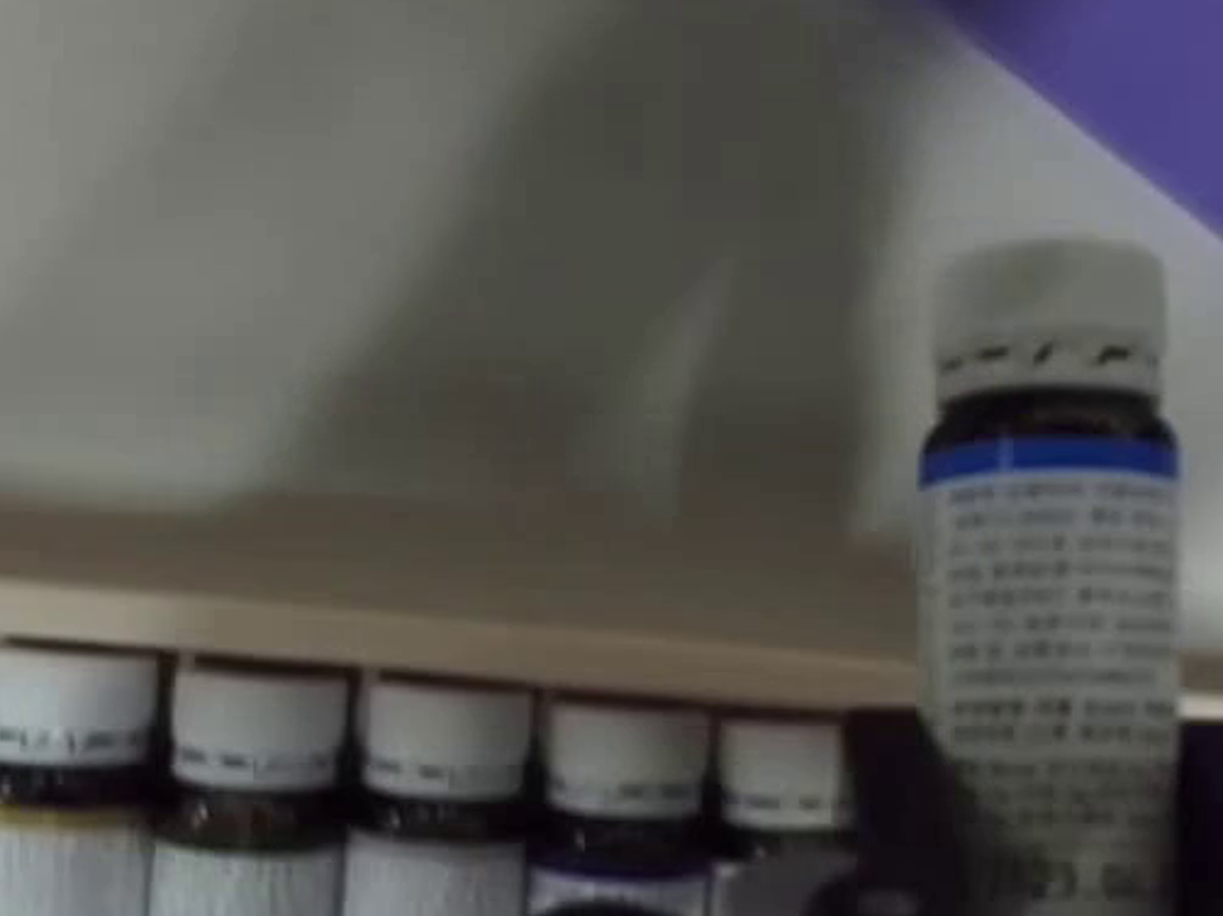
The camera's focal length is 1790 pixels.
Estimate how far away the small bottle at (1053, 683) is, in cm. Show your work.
True size ≈ 2.3 cm
Edge pixels: (922, 683), (1180, 683)
Size in the image = 1180 - 922 = 258 px
Distance = focal length · true size / size in the image = 1790 · 2.3 / 258 = 16.0 cm
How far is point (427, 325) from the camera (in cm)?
24.1
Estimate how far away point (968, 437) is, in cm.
16.2
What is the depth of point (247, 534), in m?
0.240
